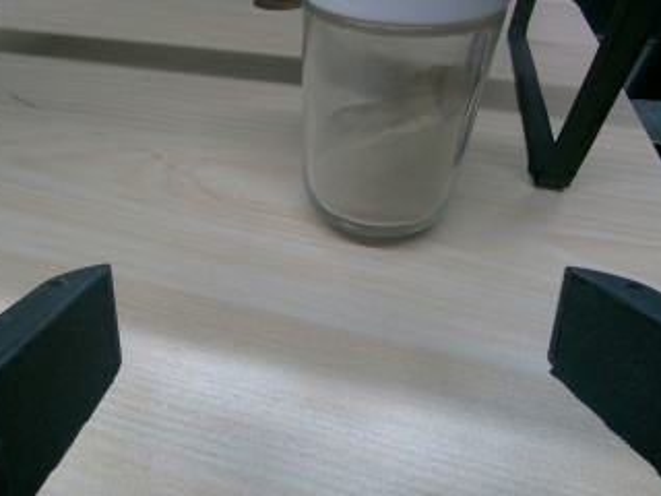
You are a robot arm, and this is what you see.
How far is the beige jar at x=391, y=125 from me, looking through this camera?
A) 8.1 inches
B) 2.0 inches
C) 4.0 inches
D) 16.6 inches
A) 8.1 inches

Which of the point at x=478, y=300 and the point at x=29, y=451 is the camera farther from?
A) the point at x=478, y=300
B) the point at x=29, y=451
A) the point at x=478, y=300

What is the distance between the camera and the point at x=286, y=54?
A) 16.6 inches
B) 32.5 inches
A) 16.6 inches

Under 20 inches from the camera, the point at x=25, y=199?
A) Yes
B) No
A) Yes

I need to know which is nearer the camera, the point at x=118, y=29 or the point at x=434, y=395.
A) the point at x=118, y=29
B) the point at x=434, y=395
B) the point at x=434, y=395

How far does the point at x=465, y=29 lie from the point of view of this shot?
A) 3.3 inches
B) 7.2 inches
B) 7.2 inches

